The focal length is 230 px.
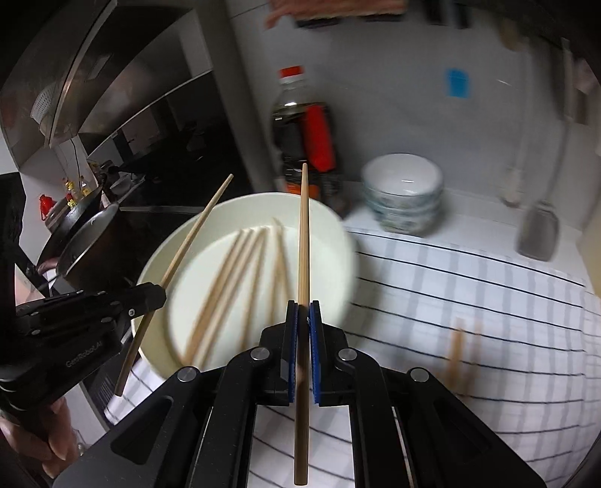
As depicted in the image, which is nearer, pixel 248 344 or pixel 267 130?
pixel 248 344

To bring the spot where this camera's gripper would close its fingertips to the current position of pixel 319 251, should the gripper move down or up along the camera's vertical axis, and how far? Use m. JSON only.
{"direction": "up", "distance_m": 0.043}

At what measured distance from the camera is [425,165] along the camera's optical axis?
290mm

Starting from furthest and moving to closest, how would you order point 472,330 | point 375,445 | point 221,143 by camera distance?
point 221,143, point 472,330, point 375,445

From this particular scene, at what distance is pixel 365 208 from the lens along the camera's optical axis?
15.86 inches

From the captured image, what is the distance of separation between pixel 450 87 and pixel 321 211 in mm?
243

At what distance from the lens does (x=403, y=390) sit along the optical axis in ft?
0.212

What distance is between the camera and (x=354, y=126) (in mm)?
337

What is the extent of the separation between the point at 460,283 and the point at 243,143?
15.99 inches

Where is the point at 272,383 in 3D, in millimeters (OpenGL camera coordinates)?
(-10, -43, -68)

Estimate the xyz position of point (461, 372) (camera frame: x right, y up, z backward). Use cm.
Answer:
(17.5, -12.8, -18.5)

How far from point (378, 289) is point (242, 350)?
7.17 inches

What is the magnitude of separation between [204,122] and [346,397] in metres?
0.432

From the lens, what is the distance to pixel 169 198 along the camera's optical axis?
1.802 ft

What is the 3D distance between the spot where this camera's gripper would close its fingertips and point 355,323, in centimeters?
15.1

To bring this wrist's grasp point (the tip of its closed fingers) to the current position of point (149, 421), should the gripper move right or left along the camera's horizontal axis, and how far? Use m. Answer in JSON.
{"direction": "left", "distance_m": 0.048}

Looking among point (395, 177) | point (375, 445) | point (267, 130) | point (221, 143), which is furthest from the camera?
point (267, 130)

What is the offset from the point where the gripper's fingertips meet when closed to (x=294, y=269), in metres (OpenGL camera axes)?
(-0.011, 0.018, -0.176)

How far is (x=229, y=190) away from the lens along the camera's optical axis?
44.2 centimetres

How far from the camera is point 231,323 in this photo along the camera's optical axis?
0.265m

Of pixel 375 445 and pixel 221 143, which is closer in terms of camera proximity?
pixel 375 445

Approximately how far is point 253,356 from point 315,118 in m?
0.284

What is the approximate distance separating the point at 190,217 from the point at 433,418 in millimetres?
593

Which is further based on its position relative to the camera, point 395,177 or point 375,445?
point 395,177

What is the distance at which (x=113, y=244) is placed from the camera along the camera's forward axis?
0.292 meters

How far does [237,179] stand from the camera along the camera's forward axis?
0.411 m

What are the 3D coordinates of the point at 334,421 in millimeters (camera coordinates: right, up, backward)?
(33, -166, -187)
